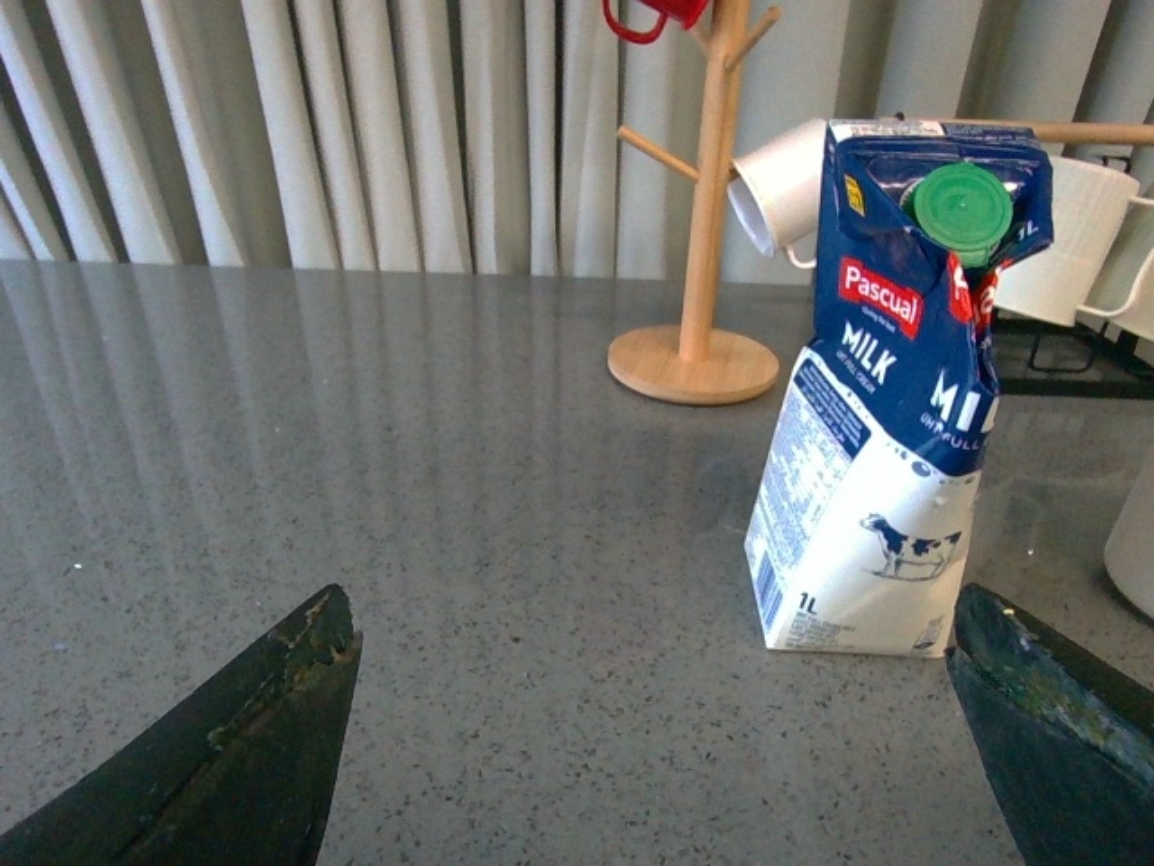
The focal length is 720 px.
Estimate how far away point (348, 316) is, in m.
0.629
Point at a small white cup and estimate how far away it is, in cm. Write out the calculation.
Location: (776, 190)
Endpoints: (769, 256), (779, 135)
Span in pixels = sqrt((779 - 769)^2 + (256 - 135)^2) = 121 px
True span: about 7.6 cm
Distance = focal length * true span / span in pixels = 720 * 7.6 / 121 = 45.2 cm
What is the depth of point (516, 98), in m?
0.666
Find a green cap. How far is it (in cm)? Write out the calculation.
Location: (960, 202)
Endpoints: (927, 175), (1000, 239)
Span in pixels = sqrt((1000 - 927)^2 + (239 - 175)^2) = 97 px
True span: about 3.0 cm
Distance = focal length * true span / span in pixels = 720 * 3.0 / 97 = 22.3 cm
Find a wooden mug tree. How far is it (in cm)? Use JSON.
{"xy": [691, 361], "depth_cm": 53.1}
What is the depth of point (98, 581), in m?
0.318
